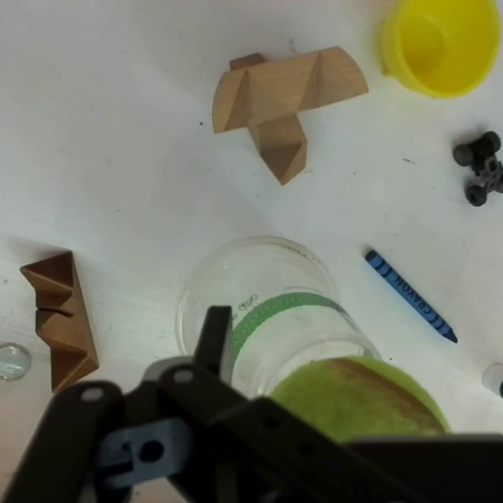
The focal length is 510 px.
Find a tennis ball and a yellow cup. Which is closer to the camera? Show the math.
Tennis ball: pixel (348, 395), depth ≈ 13.8 cm
Yellow cup: pixel (439, 32), depth ≈ 27.5 cm
Depths: 13.8 < 27.5
Closer: tennis ball
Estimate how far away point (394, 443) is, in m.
0.096
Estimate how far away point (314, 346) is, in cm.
18.3
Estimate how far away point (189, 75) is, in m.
0.254
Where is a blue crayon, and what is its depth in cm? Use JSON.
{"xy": [386, 271], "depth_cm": 29.7}
